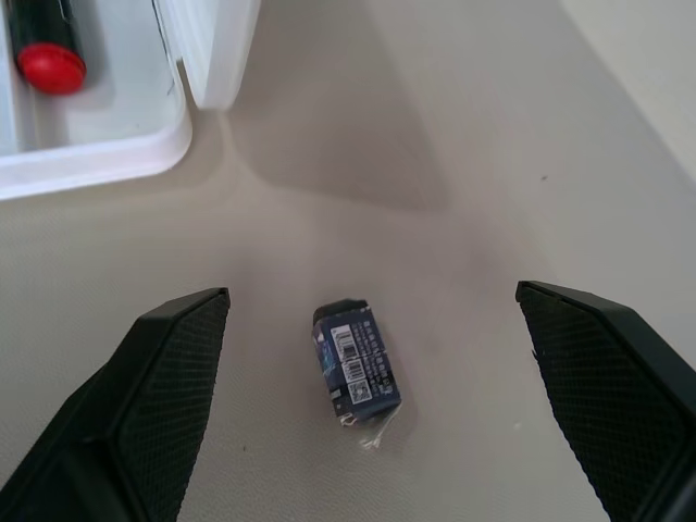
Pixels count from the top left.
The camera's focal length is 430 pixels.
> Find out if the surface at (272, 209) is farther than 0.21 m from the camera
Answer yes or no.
no
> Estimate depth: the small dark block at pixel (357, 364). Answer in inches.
Approximately 4.8 in.
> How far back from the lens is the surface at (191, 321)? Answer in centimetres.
I'd say 7.8 cm.
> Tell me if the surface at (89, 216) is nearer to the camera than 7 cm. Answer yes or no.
no
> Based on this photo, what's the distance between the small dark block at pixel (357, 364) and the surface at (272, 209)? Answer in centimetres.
About 6.5 cm, straight-line.
